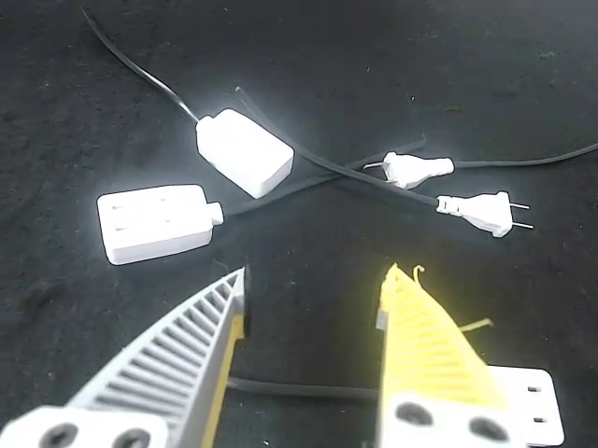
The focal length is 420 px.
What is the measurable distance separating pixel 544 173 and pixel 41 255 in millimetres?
280

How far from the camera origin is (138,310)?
0.19m

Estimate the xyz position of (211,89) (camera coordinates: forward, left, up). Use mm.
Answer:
(262, 47, 79)

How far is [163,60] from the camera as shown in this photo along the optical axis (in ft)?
0.88

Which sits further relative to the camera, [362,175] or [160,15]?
[160,15]

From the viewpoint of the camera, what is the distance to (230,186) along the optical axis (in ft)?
0.74

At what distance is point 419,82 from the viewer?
0.29 m

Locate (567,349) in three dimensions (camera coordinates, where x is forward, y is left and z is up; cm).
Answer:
(20.5, -13.4, -6.3)

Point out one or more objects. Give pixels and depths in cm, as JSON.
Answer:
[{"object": "flat outlet block", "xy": [153, 222], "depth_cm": 19.1}, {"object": "nearby two-prong plug", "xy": [477, 211], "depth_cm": 22.7}]

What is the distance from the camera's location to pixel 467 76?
29.6 cm

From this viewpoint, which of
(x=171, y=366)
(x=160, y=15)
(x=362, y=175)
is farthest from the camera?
(x=160, y=15)

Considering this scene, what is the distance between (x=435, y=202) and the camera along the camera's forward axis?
0.754 feet

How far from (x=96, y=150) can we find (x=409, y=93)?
195mm

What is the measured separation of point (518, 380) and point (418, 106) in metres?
0.17

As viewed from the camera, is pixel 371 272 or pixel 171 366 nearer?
pixel 171 366

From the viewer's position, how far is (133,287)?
0.20 metres

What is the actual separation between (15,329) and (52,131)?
108mm

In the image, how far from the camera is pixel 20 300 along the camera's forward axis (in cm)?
18.6
